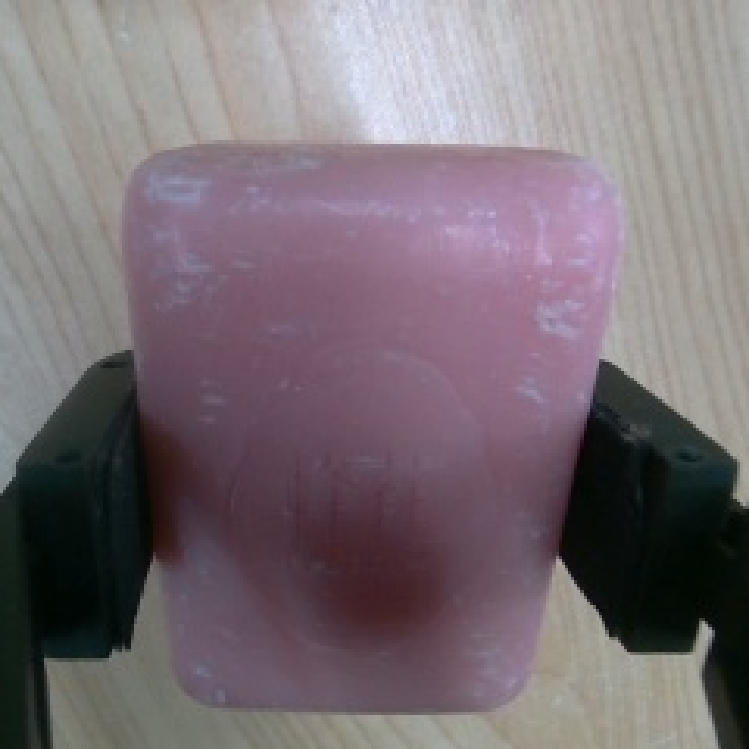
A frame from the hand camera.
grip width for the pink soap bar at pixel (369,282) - 4.2 centimetres
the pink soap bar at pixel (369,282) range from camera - 5.8 centimetres
